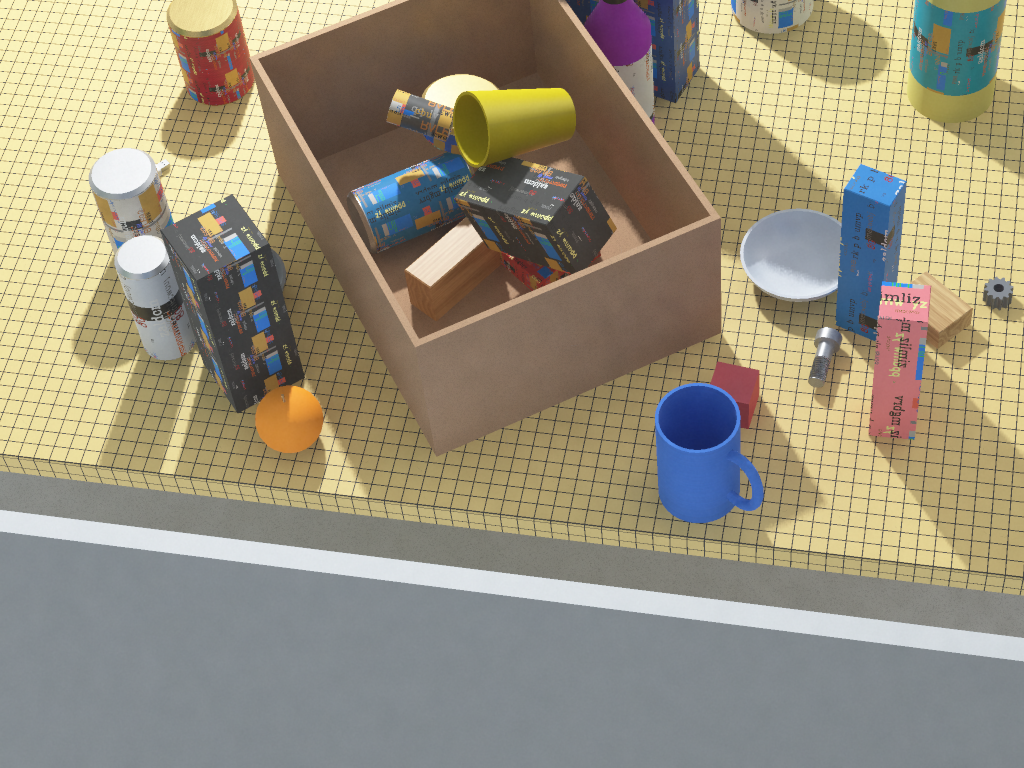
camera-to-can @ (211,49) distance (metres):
2.27
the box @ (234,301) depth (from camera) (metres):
1.99
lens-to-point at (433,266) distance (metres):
2.12
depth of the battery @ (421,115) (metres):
2.12
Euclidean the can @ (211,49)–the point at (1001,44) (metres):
0.82
